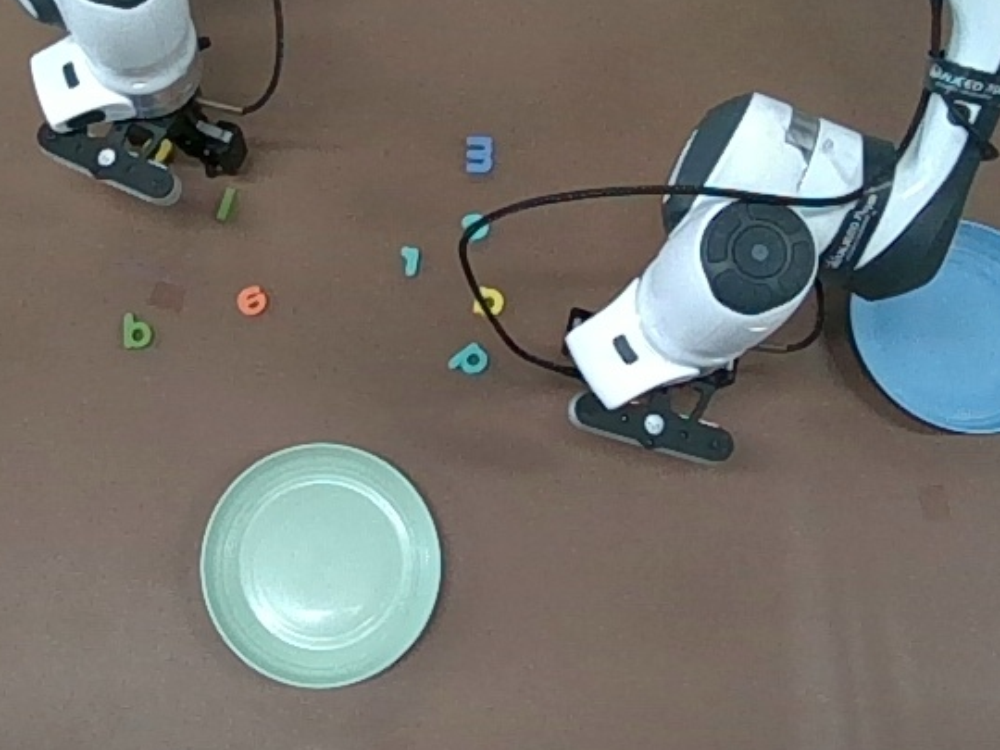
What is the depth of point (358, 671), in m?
0.993
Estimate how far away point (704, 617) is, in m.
1.019
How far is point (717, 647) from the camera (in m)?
1.008
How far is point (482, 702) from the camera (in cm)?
99.7
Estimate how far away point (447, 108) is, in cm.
117.0
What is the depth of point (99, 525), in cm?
104.2
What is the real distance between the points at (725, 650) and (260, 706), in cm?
38.9
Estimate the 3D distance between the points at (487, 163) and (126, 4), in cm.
44.8
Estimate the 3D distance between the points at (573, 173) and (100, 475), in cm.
51.7
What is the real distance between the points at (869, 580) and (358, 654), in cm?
43.5
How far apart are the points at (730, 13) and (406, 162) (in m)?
0.363
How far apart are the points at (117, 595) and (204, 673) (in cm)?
9.8
